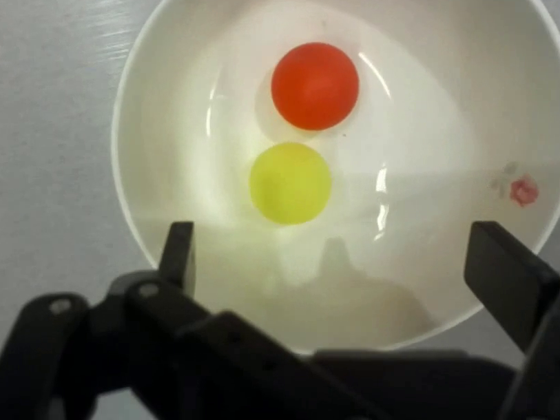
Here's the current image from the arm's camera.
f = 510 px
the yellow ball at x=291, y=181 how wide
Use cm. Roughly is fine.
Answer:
about 4 cm
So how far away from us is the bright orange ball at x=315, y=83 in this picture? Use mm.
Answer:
about 224 mm
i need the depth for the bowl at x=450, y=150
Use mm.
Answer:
about 246 mm
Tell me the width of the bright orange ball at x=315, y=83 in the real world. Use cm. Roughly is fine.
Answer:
about 4 cm
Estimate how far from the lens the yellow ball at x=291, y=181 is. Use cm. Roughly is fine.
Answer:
about 24 cm
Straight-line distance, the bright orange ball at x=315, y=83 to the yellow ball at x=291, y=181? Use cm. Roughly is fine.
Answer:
about 5 cm
